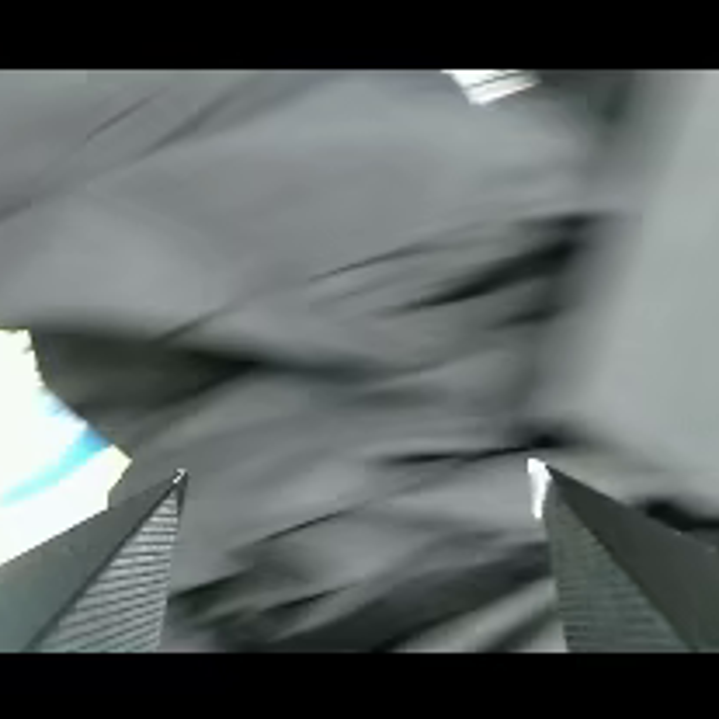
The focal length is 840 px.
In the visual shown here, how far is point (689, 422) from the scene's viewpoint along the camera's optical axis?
353 mm

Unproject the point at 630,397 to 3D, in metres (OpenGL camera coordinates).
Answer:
(0.111, -0.016, -0.344)

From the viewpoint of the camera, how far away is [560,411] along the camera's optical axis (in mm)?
340

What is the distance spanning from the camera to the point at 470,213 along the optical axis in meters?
0.31

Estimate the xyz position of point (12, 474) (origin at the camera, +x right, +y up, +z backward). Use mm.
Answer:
(-136, -45, -323)

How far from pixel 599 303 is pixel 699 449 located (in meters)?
0.08

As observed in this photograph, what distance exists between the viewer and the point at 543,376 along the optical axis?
0.34 m

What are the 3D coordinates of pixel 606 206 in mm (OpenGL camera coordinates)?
(97, 60, -331)

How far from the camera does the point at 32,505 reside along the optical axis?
0.33 meters

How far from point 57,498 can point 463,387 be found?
0.17m

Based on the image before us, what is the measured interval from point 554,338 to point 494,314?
0.095 ft

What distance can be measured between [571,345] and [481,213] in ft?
0.23

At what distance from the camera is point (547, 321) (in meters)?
0.34

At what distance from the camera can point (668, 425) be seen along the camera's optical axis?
0.35 meters

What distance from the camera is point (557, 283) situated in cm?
33.6

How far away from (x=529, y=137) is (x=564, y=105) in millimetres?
36

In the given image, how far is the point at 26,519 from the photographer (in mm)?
325

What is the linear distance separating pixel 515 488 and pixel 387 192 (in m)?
0.13
